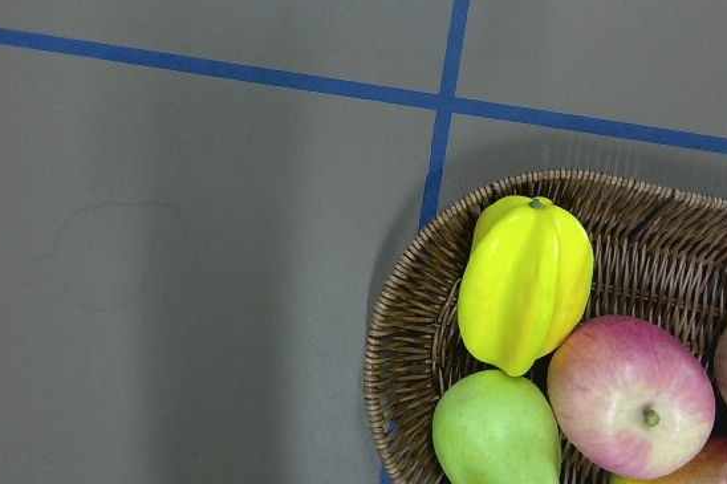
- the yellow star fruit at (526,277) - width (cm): 7.1
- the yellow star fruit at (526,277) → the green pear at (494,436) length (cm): 9.0
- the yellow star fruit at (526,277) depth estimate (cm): 31.6
